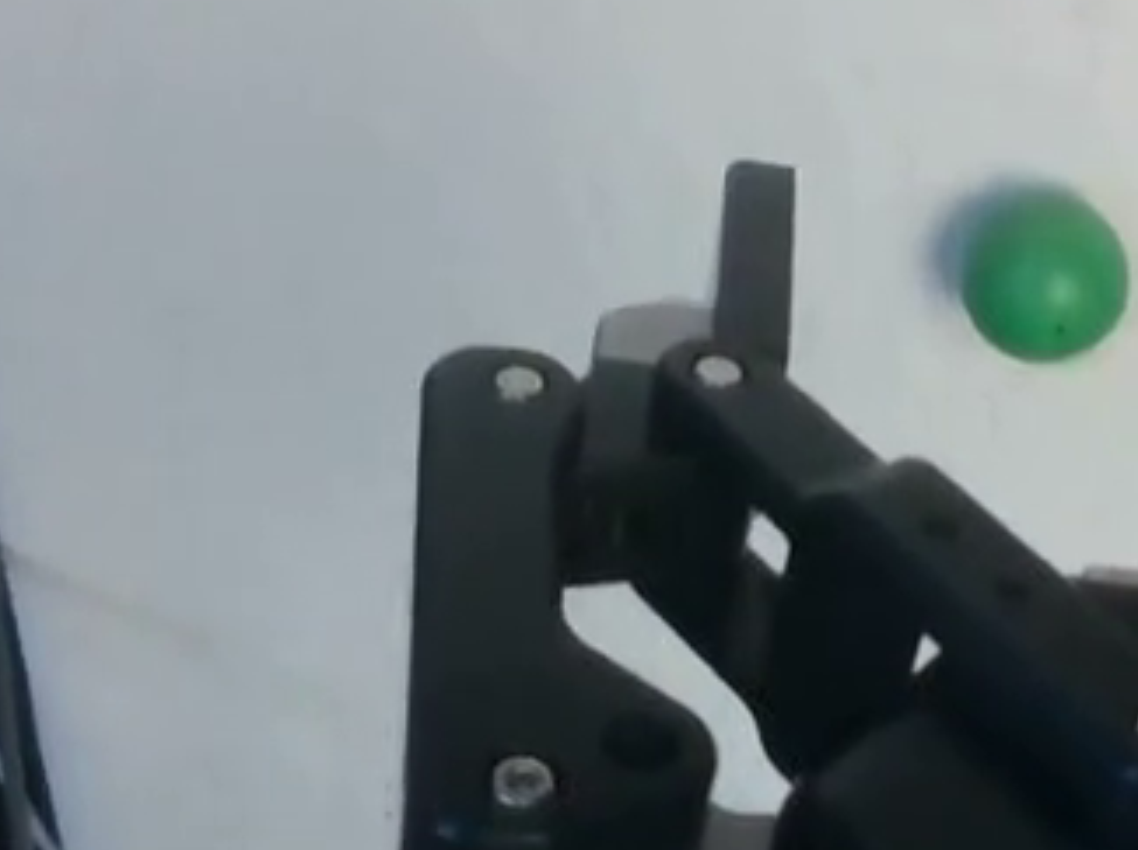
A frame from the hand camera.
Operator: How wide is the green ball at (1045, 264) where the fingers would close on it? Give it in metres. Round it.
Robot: 0.04
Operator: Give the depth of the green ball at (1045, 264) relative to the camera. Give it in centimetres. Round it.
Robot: 54
